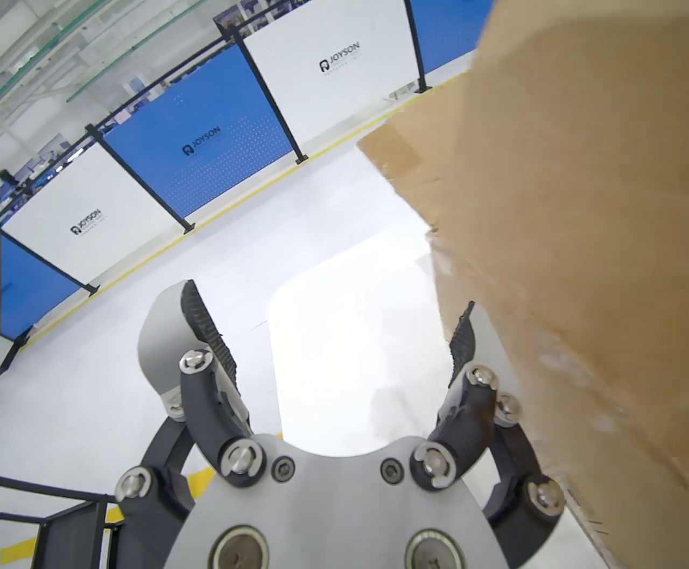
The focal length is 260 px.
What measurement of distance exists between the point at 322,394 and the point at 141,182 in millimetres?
3013

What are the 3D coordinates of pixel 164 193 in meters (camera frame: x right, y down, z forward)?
(-1.706, -0.982, 2.514)

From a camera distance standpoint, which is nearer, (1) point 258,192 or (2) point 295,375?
(2) point 295,375

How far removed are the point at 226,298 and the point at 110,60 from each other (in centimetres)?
481.9

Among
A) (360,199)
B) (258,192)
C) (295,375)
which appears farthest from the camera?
(258,192)

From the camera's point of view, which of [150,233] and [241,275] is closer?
[241,275]

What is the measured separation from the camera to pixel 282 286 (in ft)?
1.508

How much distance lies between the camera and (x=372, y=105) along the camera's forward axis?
2630 mm

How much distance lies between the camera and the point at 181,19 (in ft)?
11.321

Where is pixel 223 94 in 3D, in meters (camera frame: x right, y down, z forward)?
(-0.963, -1.707, 2.147)

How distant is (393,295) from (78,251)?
141.01 inches

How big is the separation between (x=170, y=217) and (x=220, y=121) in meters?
1.107

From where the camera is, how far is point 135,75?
3695 millimetres

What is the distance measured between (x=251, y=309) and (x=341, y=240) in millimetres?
718

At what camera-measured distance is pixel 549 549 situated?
0.163 meters

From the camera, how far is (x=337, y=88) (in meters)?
2.370

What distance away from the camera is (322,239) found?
1.750m

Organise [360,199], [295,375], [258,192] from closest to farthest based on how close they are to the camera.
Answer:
[295,375]
[360,199]
[258,192]

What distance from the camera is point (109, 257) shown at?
2.716 metres

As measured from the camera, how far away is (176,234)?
281.3 cm

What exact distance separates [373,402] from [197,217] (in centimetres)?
308.5

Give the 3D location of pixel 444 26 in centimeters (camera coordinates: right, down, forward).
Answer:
(103.7, -249.9, 224.4)
